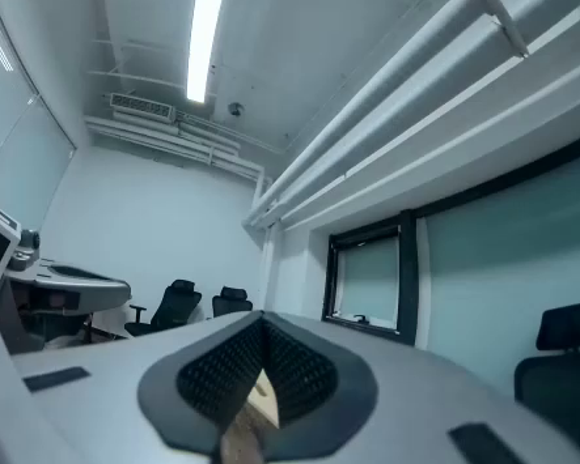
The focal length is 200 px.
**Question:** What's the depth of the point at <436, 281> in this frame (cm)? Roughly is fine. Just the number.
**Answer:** 115

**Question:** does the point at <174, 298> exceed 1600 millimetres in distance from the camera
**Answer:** yes

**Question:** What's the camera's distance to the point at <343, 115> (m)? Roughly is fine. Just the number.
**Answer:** 0.93

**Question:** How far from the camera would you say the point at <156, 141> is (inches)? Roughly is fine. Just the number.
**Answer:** 88

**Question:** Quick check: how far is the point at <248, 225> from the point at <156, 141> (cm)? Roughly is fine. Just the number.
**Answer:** 183

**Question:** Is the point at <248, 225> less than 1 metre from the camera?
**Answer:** no

